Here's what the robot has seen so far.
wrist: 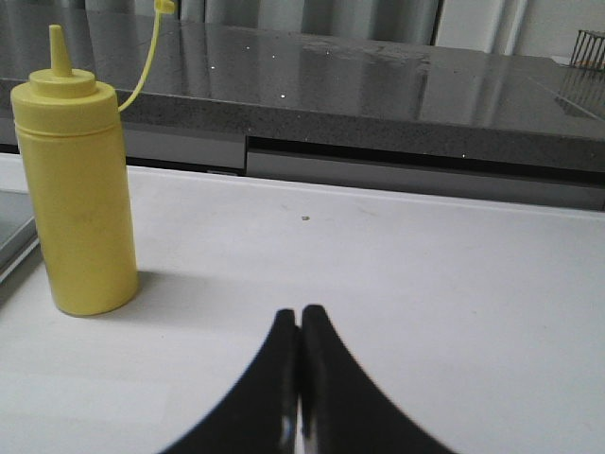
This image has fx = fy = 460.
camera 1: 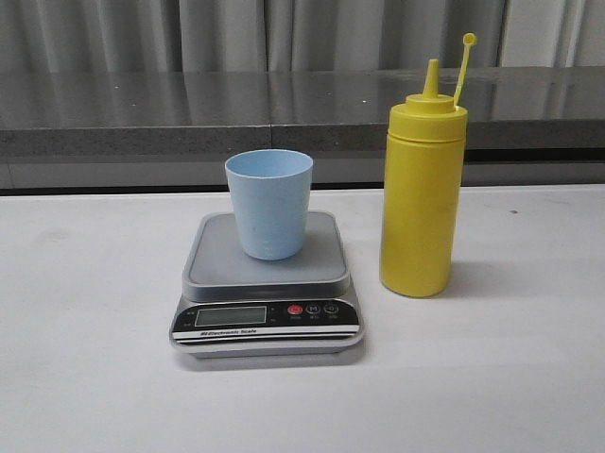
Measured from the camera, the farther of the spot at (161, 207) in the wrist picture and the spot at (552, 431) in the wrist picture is the spot at (161, 207) in the wrist picture.
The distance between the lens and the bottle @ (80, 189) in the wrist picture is 0.30 m.
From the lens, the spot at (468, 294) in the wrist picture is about 0.42 m away.
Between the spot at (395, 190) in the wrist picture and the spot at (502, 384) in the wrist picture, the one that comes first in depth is the spot at (502, 384) in the wrist picture.
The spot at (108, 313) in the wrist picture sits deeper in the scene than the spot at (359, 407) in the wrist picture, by 0.29 m.
